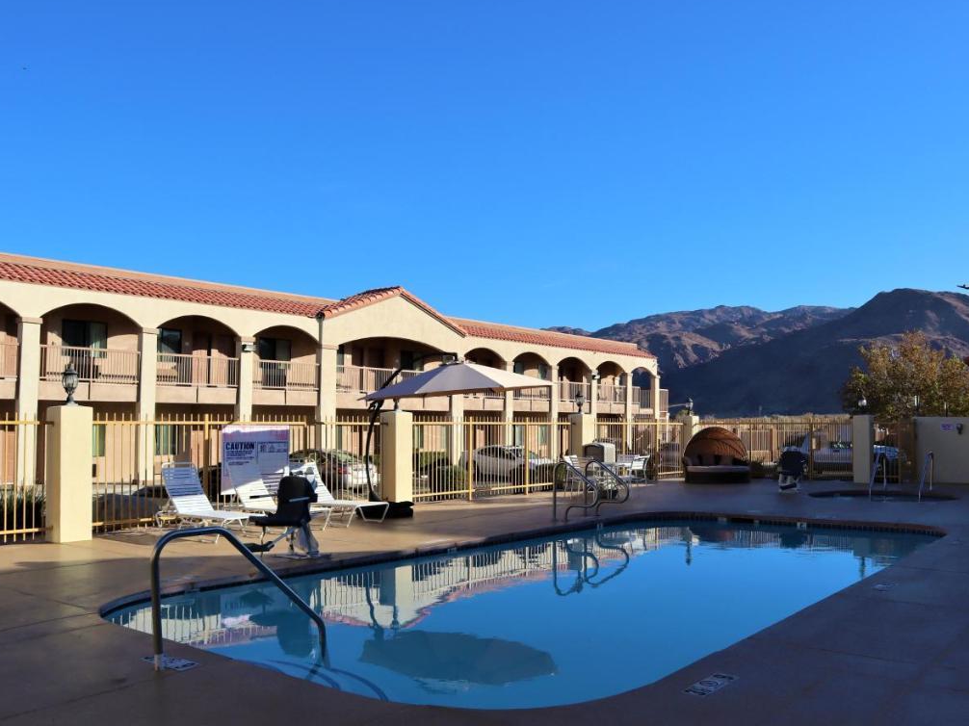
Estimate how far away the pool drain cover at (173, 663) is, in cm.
556.6
